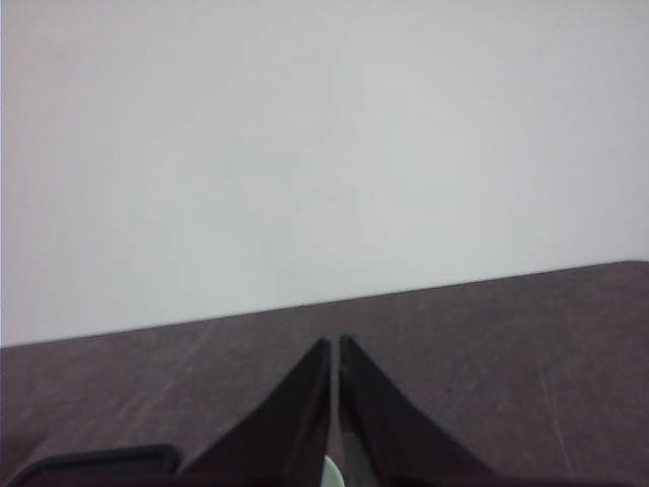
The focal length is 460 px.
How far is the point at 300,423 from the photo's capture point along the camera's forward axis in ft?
0.264

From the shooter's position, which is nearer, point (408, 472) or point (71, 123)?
point (408, 472)

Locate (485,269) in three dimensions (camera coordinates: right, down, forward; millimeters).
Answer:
(246, 44, 745)

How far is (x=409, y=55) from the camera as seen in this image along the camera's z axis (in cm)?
65.4

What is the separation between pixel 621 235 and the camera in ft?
2.364

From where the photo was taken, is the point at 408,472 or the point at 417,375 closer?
the point at 408,472

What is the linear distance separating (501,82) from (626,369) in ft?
1.349

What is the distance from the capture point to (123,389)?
0.600 m

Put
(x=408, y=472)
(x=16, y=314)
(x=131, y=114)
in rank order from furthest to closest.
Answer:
(x=16, y=314) → (x=131, y=114) → (x=408, y=472)

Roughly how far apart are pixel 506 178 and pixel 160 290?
58.9 centimetres

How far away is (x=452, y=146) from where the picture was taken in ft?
2.264

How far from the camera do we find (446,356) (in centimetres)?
54.9

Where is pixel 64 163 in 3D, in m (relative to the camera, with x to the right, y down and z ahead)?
(-0.419, -0.122, 0.718)

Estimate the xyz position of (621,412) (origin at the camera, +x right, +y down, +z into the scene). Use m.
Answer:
(0.258, 0.152, 0.411)

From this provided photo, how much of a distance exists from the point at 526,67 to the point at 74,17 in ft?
2.123

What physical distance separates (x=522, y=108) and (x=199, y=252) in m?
0.546

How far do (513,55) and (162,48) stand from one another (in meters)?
0.500

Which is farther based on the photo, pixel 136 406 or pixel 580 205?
pixel 580 205

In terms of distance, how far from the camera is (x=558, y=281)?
0.710 m

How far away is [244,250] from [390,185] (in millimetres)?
258

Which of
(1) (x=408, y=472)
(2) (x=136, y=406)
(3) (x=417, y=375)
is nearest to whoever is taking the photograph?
(1) (x=408, y=472)

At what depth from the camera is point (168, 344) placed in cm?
71.6

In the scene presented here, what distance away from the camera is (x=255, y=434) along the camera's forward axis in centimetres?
7.7
